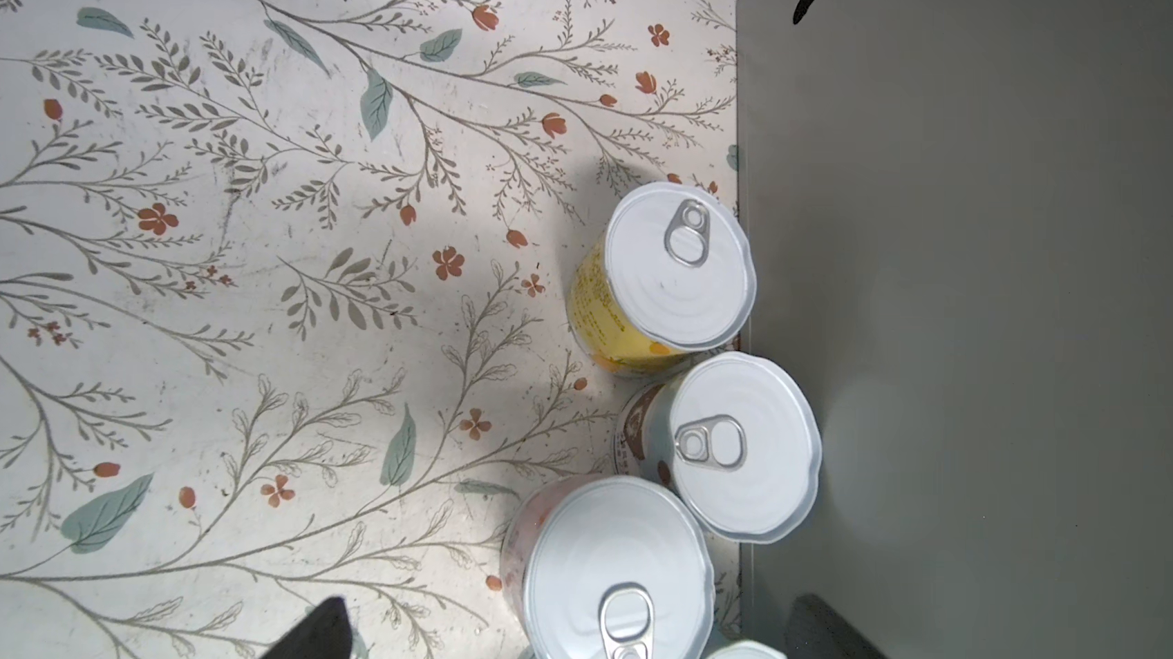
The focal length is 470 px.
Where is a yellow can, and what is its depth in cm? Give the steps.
Location: (676, 265)
Edge pixels: (624, 198), (688, 353)
Span in pixels = √((688 - 624)² + (353 - 198)²) = 168 px
Physical span ≈ 7.1 cm
Depth = focal length · physical span / span in pixels = 470 · 7.1 / 168 = 19.9 cm
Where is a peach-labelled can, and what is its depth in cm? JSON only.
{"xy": [615, 588], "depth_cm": 17.1}
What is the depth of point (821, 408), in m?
0.212
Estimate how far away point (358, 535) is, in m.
0.205
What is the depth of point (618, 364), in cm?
23.9
